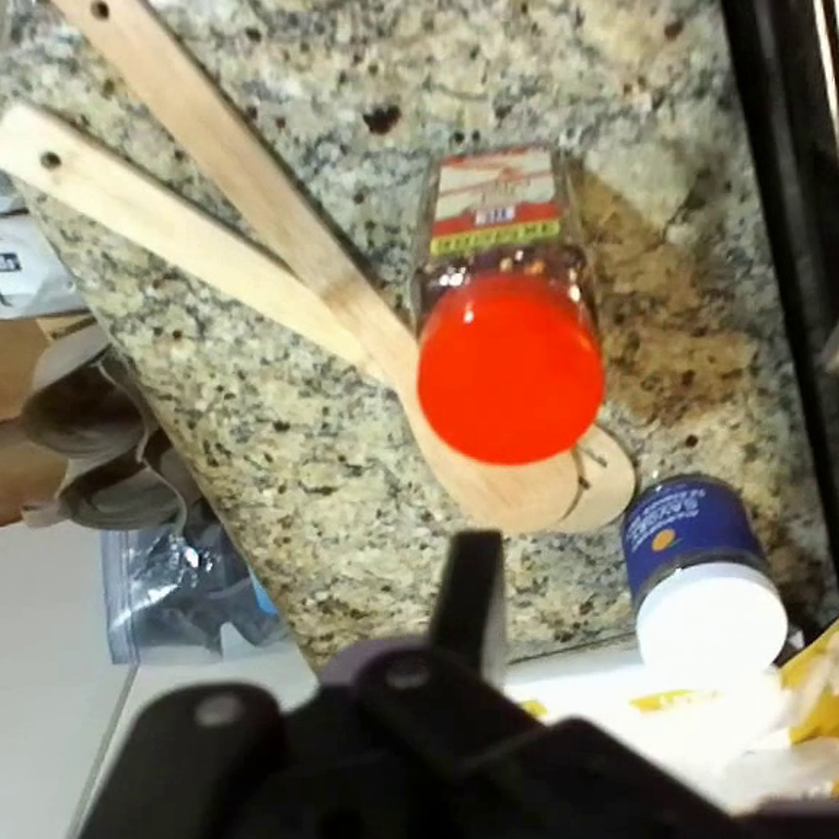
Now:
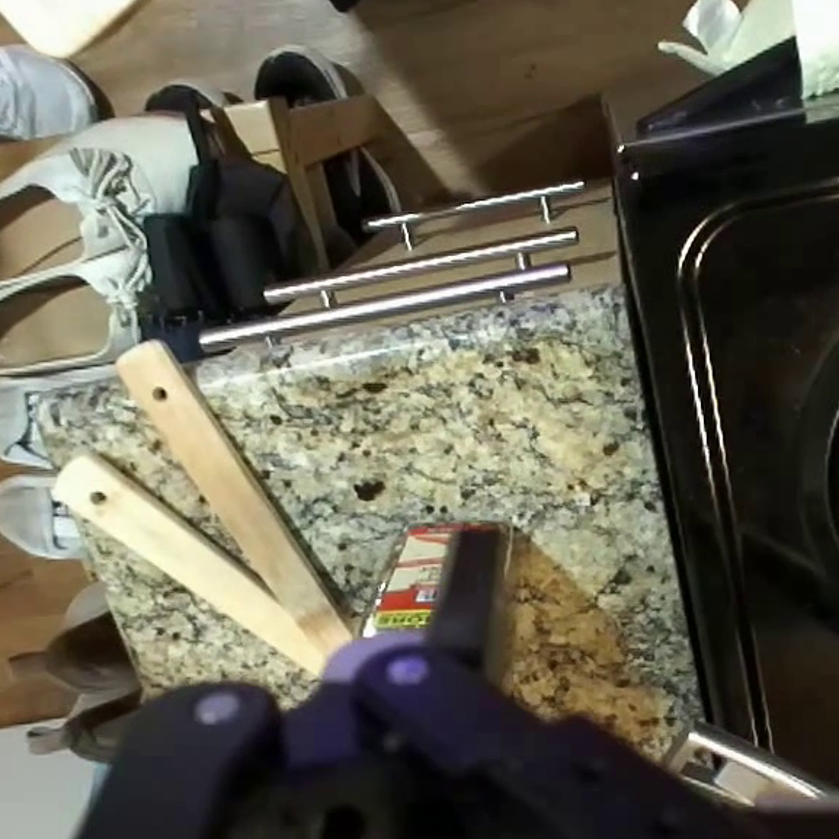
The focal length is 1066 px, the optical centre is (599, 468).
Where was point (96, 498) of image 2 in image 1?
[48, 160]
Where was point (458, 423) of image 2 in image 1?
[483, 15]
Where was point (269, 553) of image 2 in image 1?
[274, 211]
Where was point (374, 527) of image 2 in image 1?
[394, 168]
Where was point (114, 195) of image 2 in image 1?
out of view
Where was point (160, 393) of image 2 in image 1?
[101, 8]
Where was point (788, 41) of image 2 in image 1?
out of view
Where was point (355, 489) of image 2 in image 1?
[365, 120]
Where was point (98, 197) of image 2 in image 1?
out of view
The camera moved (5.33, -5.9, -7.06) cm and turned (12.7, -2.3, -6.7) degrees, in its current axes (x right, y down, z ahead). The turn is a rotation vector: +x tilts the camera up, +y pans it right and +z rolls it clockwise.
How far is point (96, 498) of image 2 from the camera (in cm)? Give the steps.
Match in image 1: (48, 160)
Lens distortion: small
Without the rotation = (48, 160) rotated by (-12.7, 2.3, 6.7) degrees = (147, 352)
Parallax in y = 352 - 498 = -146 px
Pixels from centre = 352 - 468 = -116 px
Depth = (focal length × move down - pixels from centre × move ahead) / parallax = (1066 × (-5.9) - (-116) × (-7.06)) / (-146) = (-6289.4 - 818.96) / (-146) = -7108.36 / (-146) = 48.7 cm
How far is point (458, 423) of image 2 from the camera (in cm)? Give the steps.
Match in image 1: (483, 15)
Lens distortion: small
Without the rotation = (483, 15) rotated by (-12.7, 2.3, 6.7) degrees = (569, 267)
Parallax in y = 267 - 423 = -156 px
Pixels from centre = 267 - 468 = -201 px
Depth = (focal length × move down - pixels from centre × move ahead) / parallax = (1066 × (-5.9) - (-201) × (-7.06)) / (-156) = (-6289.4 - 1419.06) / (-156) = -7708.46 / (-156) = 49.4 cm
